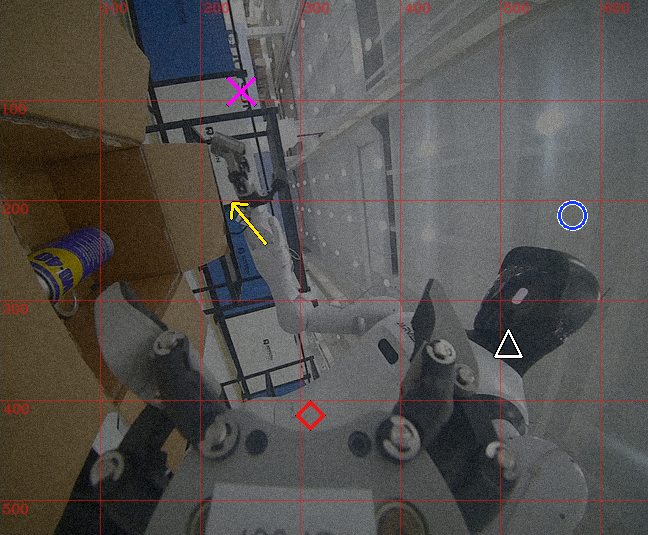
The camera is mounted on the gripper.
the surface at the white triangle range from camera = 0.46 m
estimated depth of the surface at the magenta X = 2.69 m
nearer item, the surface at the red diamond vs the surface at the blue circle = the surface at the red diamond
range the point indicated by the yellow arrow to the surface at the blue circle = 3.69 m
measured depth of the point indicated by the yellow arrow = 3.05 m
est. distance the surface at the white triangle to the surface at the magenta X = 3.34 m
